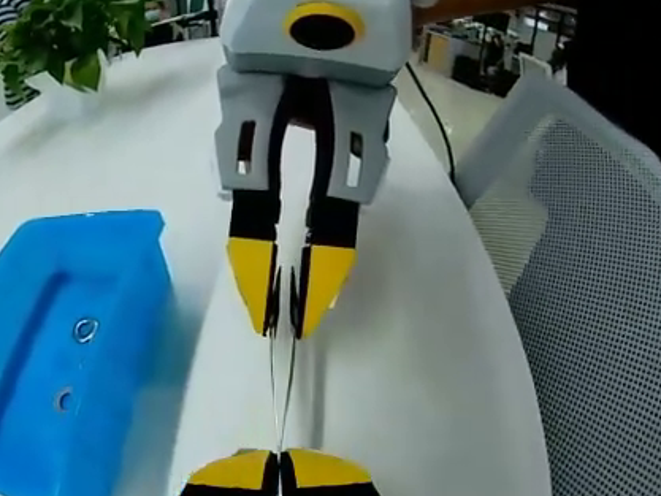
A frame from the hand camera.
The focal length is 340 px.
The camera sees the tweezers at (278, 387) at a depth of 15.9 centimetres.
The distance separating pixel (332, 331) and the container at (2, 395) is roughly 21.7 centimetres.
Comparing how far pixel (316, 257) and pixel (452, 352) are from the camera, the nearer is pixel (316, 257).
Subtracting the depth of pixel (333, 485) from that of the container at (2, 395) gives 4.2 centimetres.
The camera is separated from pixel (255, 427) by 14.1 centimetres.
